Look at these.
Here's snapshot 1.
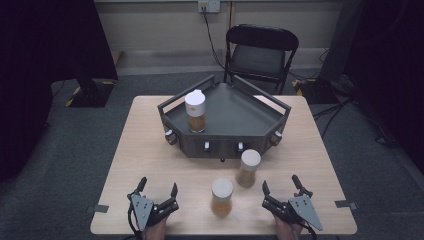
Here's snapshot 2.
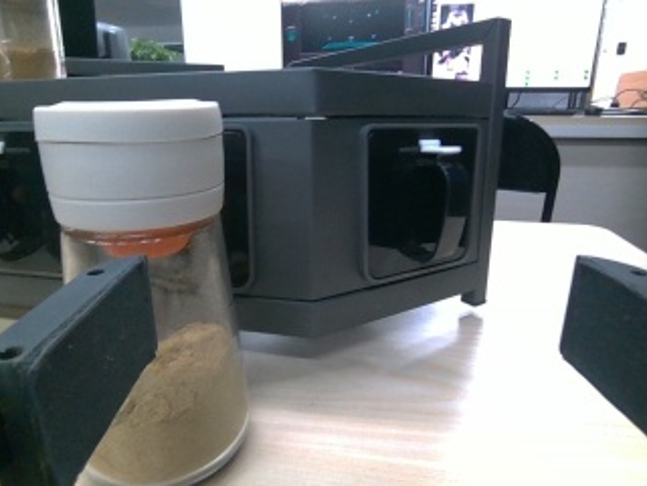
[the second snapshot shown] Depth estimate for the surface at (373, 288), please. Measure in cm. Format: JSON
{"estimate_cm": 24.3}
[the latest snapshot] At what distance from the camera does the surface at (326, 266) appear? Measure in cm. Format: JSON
{"estimate_cm": 22.1}
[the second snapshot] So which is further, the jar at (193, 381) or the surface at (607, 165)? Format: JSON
{"estimate": "surface at (607, 165)"}
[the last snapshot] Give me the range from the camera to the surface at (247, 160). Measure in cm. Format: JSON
{"estimate_cm": 21.0}
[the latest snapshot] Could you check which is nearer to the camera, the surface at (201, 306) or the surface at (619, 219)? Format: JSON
{"estimate": "surface at (201, 306)"}
